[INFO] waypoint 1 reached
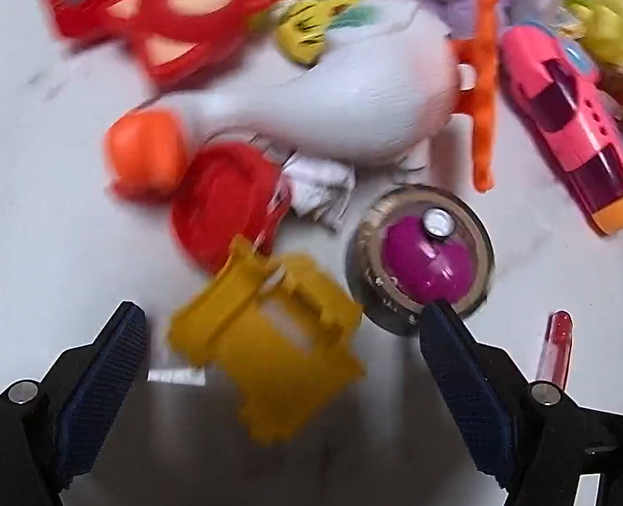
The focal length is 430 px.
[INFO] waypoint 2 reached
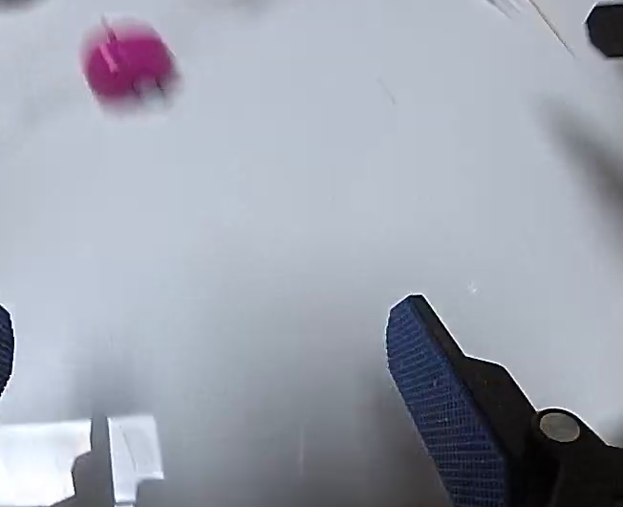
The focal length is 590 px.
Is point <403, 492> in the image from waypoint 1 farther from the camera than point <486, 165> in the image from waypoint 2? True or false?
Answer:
False.
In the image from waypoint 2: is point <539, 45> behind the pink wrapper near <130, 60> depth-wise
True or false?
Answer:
True.
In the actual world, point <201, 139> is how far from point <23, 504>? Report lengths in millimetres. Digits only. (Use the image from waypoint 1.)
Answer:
101
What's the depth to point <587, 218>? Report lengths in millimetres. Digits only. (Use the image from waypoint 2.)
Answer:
218
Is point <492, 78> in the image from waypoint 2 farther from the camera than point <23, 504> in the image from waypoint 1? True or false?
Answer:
True.
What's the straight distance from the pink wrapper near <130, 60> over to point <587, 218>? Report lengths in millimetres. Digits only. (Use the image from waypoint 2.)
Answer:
187
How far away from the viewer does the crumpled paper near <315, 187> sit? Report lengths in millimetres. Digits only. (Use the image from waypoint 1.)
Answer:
124
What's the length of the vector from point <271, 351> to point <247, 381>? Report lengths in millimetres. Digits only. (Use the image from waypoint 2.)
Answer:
12
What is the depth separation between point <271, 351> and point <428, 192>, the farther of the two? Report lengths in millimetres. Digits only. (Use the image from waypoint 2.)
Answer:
34
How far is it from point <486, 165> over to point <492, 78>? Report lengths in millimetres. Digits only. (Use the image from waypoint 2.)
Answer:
49
